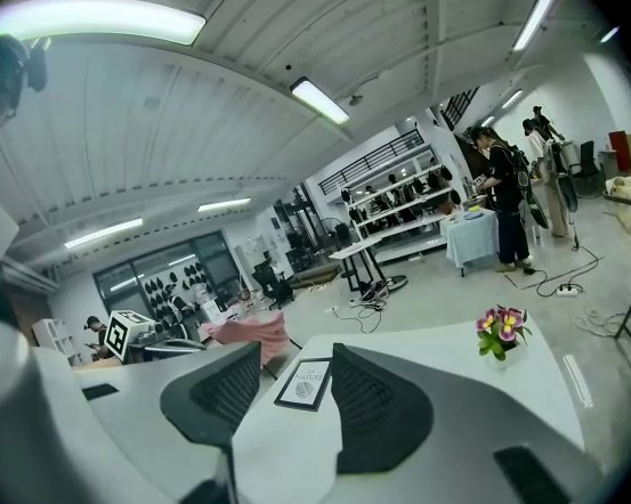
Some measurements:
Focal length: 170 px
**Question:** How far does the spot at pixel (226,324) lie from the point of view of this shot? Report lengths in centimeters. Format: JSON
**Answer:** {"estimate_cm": 131}

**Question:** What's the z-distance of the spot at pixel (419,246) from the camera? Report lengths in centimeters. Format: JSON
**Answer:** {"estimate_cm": 316}

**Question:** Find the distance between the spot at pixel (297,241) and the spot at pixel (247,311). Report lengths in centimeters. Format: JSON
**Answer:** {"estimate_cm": 283}

